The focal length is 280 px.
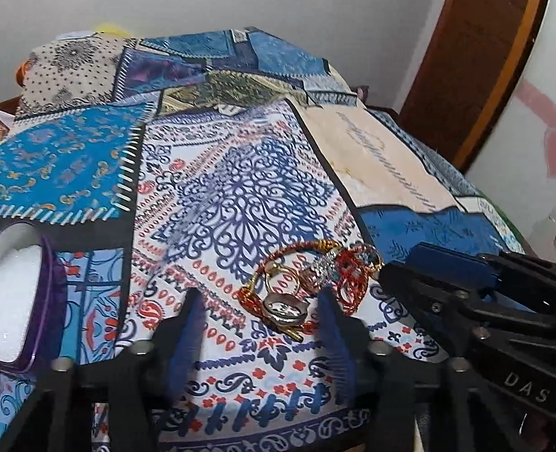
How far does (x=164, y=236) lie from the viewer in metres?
0.185

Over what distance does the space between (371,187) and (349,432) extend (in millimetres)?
181

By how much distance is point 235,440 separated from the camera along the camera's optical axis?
7.8cm

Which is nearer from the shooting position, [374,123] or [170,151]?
[170,151]

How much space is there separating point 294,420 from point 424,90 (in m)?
2.228

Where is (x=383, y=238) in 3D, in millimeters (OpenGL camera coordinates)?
(71, -8, -179)

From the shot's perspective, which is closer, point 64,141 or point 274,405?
point 274,405

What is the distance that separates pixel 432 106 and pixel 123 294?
2139mm

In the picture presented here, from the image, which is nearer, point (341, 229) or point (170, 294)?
point (170, 294)

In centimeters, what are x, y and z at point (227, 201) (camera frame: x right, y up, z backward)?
(-3.1, 1.5, -17.0)

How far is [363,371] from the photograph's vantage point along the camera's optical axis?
0.233 feet

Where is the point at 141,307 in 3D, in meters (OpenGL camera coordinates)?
(-0.066, -0.040, -0.120)

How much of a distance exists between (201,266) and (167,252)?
0.029 m

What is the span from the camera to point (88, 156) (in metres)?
0.218

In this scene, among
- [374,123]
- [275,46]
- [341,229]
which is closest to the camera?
[341,229]

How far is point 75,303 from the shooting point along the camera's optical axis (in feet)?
0.451

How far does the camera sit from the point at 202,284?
0.133 meters

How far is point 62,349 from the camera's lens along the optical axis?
0.381 feet

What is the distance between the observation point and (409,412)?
5.0cm

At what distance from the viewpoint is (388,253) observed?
0.561 feet

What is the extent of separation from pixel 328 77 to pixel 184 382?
0.733m

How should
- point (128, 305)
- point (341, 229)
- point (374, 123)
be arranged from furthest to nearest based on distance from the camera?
point (374, 123)
point (341, 229)
point (128, 305)

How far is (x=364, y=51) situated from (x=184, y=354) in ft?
6.607
